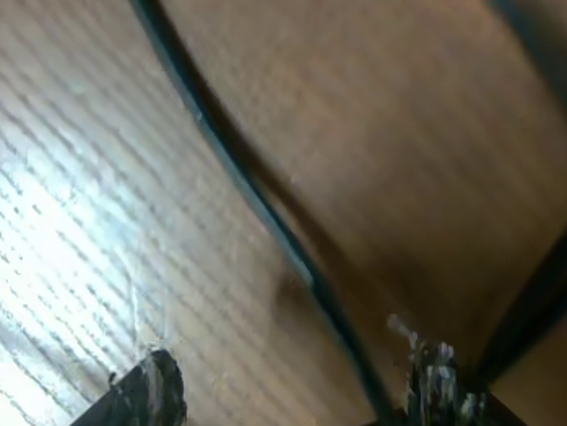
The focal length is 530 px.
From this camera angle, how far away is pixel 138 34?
123mm

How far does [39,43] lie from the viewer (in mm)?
124

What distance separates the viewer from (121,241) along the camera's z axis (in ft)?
0.420

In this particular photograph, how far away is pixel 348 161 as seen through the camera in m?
0.124

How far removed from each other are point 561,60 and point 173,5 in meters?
0.090

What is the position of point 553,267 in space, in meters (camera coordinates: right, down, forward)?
(0.064, 0.013, 0.125)

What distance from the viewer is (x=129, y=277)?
0.129m

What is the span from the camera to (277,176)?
125 millimetres

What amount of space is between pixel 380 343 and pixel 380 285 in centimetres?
1.5

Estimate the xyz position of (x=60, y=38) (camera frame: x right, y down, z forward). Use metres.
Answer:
(-0.052, -0.041, 0.123)

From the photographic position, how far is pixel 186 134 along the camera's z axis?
4.91 inches

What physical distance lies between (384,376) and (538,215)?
53 millimetres

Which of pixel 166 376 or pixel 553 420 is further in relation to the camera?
pixel 553 420

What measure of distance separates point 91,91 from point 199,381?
7.5 centimetres

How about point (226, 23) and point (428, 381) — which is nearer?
point (428, 381)

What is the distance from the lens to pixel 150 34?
0.122 metres

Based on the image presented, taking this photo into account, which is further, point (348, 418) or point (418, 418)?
point (348, 418)

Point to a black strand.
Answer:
(327, 298)
